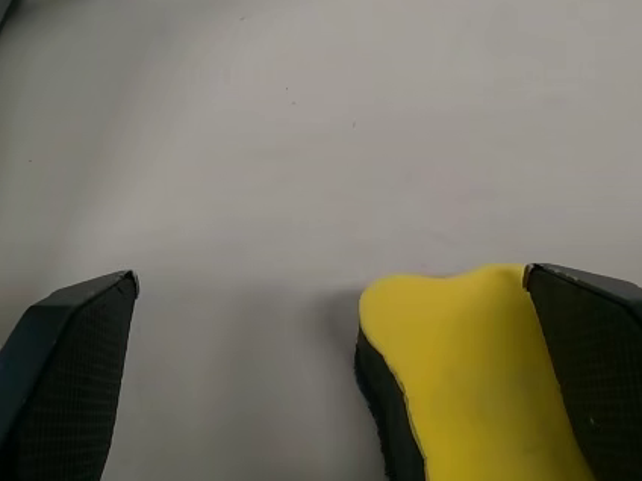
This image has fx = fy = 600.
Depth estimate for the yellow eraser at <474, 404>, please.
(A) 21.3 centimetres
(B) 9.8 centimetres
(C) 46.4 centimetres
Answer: B
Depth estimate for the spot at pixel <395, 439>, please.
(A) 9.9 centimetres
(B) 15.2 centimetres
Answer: A
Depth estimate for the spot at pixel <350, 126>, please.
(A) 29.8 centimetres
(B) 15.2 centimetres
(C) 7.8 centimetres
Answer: B
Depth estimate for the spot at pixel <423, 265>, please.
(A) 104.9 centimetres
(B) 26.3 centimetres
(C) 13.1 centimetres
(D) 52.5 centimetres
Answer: C
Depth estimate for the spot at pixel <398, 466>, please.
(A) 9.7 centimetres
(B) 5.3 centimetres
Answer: A
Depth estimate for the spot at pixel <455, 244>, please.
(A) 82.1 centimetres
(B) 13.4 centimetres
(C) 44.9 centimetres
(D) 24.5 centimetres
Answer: B
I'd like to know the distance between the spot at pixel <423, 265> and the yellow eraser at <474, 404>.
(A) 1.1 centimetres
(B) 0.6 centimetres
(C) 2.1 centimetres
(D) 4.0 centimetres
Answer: D
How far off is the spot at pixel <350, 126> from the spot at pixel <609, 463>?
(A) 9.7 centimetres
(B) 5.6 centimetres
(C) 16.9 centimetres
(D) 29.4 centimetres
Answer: A
